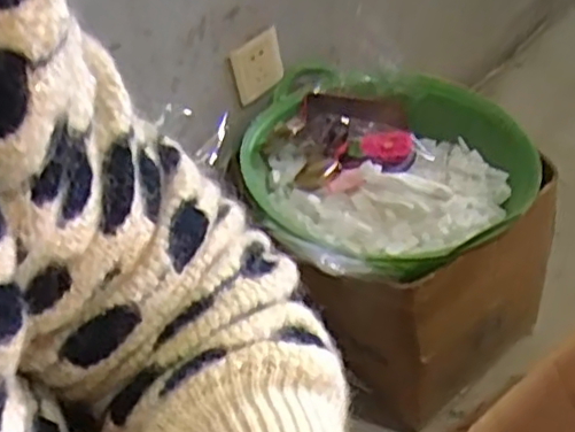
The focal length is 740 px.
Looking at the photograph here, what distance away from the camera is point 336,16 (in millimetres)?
1100

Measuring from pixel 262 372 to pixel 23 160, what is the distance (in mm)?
118

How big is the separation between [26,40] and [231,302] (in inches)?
5.32

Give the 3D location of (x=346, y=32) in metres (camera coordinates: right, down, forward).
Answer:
(0.088, -0.274, 1.106)

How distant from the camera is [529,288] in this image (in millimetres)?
1029

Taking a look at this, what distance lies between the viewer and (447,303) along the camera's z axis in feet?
2.965

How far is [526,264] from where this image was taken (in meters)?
0.989

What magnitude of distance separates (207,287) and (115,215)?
0.179 feet

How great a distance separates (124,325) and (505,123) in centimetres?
87.5

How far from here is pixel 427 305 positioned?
88.1cm

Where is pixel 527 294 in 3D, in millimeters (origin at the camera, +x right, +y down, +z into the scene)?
(337, 111, 1031)

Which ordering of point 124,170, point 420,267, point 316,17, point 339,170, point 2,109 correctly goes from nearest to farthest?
point 2,109
point 124,170
point 420,267
point 339,170
point 316,17

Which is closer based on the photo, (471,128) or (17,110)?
(17,110)

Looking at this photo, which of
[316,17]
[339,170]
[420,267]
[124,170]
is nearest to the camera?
[124,170]

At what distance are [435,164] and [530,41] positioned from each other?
0.788 m

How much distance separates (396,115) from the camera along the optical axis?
41.88 inches

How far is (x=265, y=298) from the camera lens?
304 mm

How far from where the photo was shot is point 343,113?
1.038m

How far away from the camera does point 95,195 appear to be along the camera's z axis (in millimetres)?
252

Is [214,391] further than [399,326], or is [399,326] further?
[399,326]

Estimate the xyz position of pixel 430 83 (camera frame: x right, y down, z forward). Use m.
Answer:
(0.217, -0.201, 1.114)

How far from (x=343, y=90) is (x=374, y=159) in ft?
0.423

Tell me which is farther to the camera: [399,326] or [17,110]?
[399,326]
